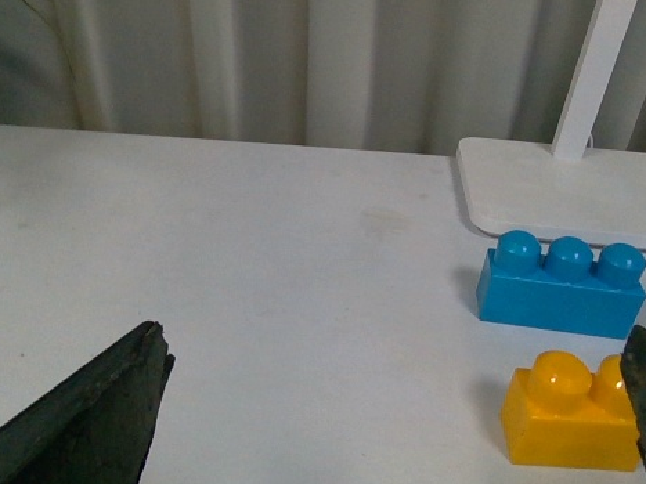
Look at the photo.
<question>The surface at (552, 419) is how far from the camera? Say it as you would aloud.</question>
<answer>twenty-five centimetres</answer>
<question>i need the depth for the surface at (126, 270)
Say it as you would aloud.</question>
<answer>forty centimetres</answer>
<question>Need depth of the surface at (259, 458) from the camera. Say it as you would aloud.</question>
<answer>twenty-seven centimetres</answer>
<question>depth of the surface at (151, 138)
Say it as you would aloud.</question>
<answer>fifty-eight centimetres</answer>
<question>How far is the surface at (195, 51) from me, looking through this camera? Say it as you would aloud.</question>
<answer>fifty-nine centimetres</answer>
